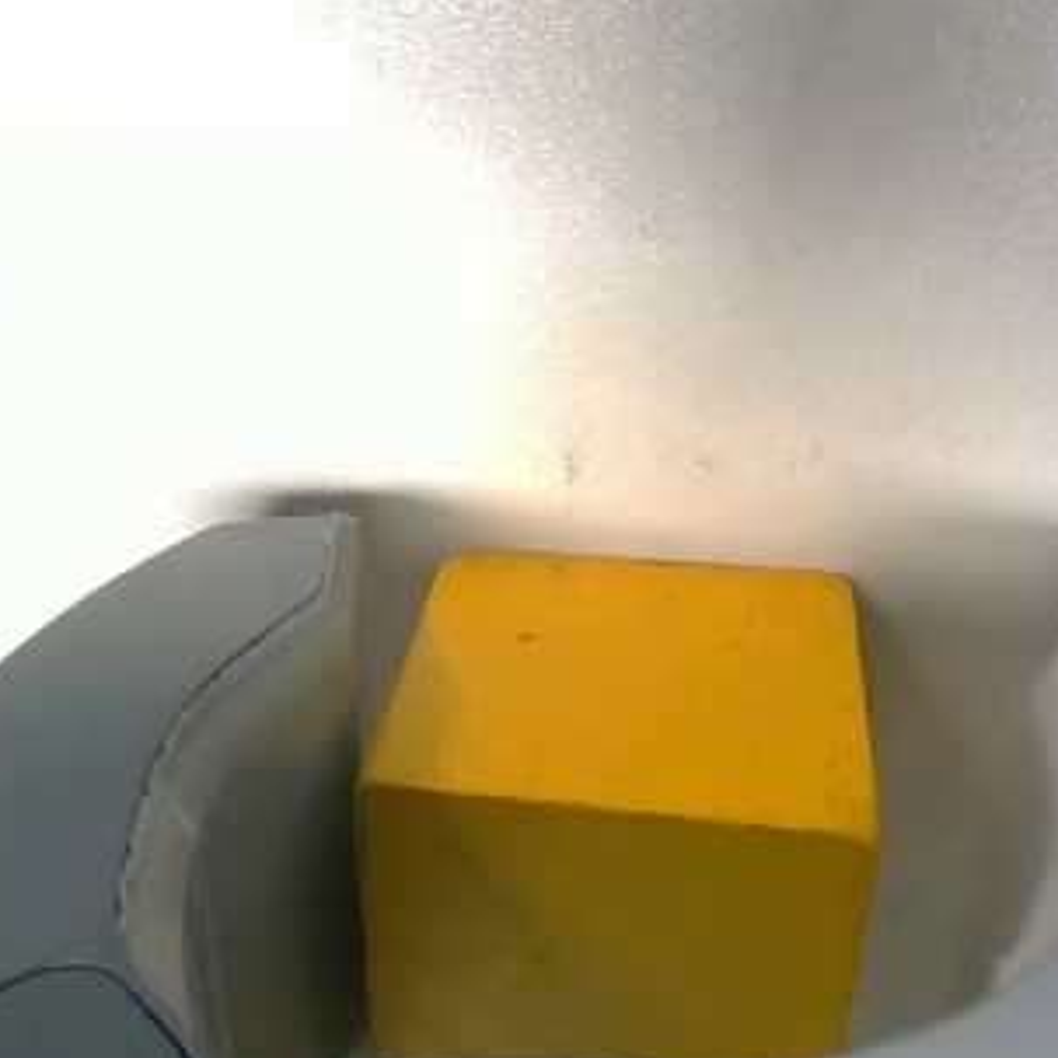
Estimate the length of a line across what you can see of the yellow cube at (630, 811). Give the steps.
True span ≈ 4.0 cm
Edge pixels: (357, 808), (877, 815)
Apparent span = √((877 - 357)² + (815 - 808)²) = 520 px
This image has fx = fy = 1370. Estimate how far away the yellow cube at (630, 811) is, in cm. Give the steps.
Distance = focal length · true span / apparent span = 1370 · 4.0 / 520 = 10.5 cm
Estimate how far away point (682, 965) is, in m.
0.110
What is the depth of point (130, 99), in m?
0.124
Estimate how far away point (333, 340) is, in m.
0.132
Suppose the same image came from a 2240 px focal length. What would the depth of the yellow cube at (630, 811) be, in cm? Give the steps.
Distance = focal length · true span / apparent span = 2240 · 4.0 / 520 = 17.2 cm
